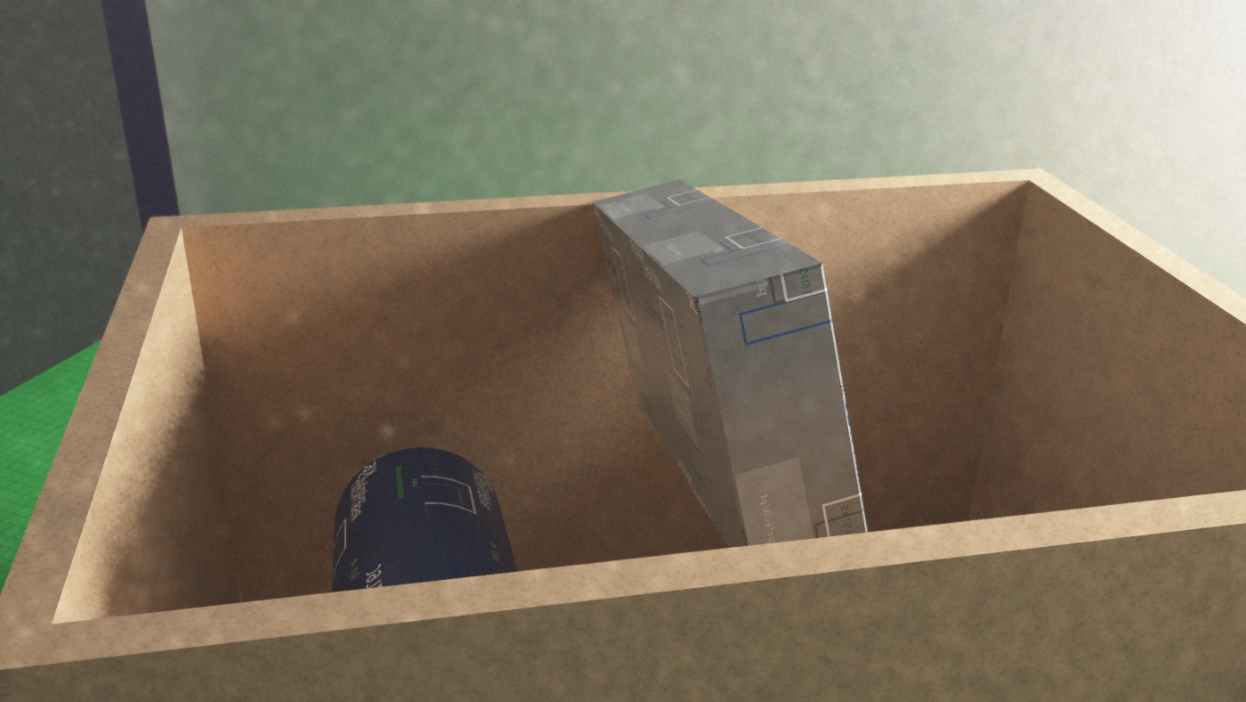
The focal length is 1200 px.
How far is the box at pixel <733, 363> away from the surface at <1074, 622>? (in cm)
Answer:
11.1
Guess how far the surface at <555, 382> is from the lens. (in cm)
Answer:
52.5
How far away does the box at pixel <733, 363> sit from the point where this was shot? (in cm)
Answer:
33.9
Please tell me whether the surface at <1074, 622> or the surface at <1011, 117> is farther from the camera.
Answer:
surface at <1011, 117>
Let me check the distance from the surface at <390, 339> to the surface at <1035, 492>. (in cm)
Answer:
29.3
The surface at <650, 520> is how far from the camera? (in cm)
Answer:
56.9
